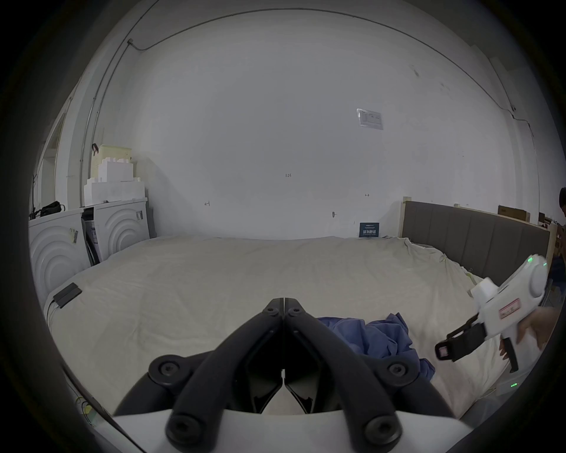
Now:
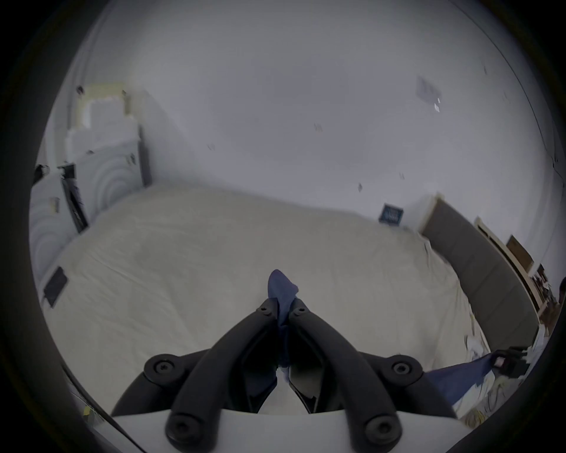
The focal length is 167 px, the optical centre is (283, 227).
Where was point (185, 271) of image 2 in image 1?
[191, 281]
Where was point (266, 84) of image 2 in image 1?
[243, 146]
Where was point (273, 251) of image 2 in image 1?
[262, 266]
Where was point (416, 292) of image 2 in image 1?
[398, 273]
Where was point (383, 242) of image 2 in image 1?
[361, 249]
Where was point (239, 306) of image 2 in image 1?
[235, 298]
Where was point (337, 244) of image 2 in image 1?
[318, 256]
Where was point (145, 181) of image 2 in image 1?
[151, 235]
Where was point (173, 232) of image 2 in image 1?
[180, 261]
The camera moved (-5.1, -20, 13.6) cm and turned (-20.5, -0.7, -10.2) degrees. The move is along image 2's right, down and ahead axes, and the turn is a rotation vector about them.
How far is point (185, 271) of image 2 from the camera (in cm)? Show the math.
Same point in image 1: (191, 281)
Lens distortion: too large to triangulate
Depth by eye ≈ 45.2 cm
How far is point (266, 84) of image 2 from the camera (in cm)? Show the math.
Same point in image 1: (243, 146)
Lens distortion: too large to triangulate
Depth by eye ≈ 71.3 cm
